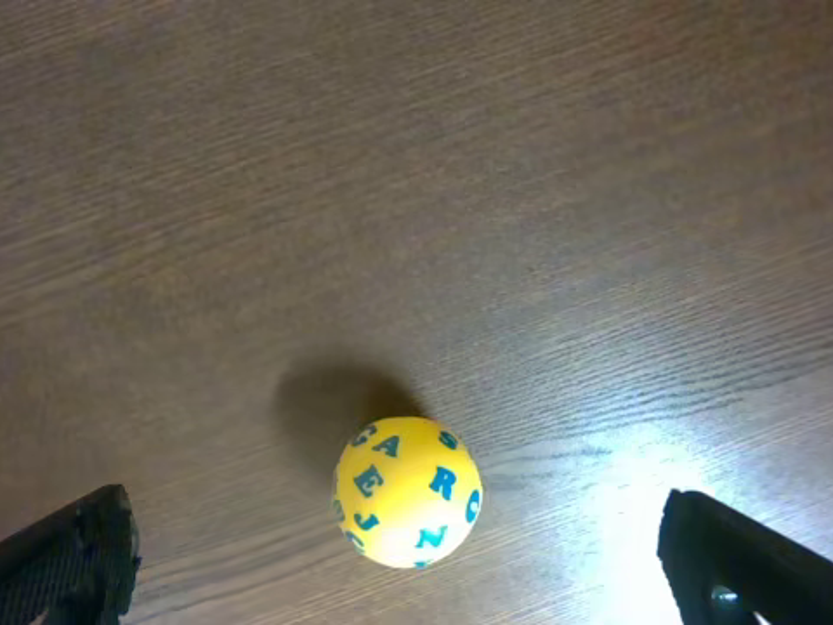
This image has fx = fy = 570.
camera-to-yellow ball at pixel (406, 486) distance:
23 centimeters
